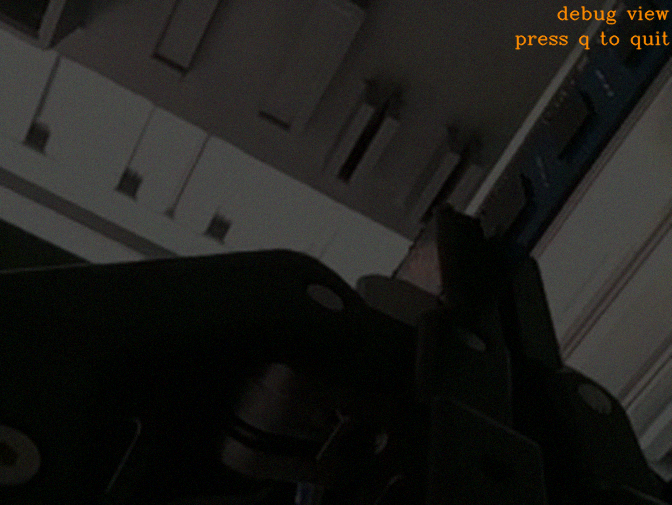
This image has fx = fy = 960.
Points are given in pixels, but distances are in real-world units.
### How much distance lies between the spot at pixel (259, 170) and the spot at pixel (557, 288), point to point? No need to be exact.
13cm

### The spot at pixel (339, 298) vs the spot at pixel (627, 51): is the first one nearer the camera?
Yes

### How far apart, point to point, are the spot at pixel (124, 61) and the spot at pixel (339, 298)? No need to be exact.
28cm

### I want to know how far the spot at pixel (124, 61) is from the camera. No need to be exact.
37cm

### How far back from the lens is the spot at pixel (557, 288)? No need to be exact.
41cm

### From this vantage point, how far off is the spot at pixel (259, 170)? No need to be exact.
40cm

